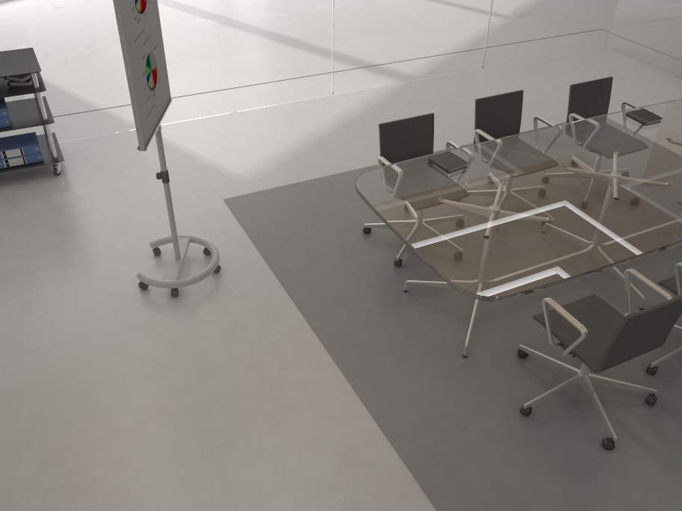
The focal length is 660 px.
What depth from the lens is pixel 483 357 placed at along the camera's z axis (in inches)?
145

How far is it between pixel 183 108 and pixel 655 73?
520cm

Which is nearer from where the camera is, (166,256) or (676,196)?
(676,196)

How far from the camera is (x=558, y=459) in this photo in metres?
3.14

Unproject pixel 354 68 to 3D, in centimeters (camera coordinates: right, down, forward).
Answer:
(14, -189, 670)

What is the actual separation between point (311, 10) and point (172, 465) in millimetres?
4511

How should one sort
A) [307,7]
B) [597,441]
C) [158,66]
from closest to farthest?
1. [597,441]
2. [158,66]
3. [307,7]

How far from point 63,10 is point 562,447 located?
15.7ft

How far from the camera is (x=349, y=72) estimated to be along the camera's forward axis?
671 cm

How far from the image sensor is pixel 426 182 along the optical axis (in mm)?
3834

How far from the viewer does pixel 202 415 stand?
3332 millimetres

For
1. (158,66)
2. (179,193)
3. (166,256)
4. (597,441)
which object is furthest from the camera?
(179,193)

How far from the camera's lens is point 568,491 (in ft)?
9.83

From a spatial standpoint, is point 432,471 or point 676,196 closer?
point 432,471

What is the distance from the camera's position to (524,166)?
13.2ft

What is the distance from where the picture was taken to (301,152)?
5703mm

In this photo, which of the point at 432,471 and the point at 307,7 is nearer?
the point at 432,471

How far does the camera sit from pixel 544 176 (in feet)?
12.9

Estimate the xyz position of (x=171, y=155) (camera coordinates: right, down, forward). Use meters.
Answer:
(-1.43, -0.85, 5.62)

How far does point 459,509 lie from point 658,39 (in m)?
6.51

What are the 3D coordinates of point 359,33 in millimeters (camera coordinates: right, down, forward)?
(184, -2176, 6523)

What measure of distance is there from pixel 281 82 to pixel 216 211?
2059 millimetres

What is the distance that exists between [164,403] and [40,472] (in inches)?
25.1
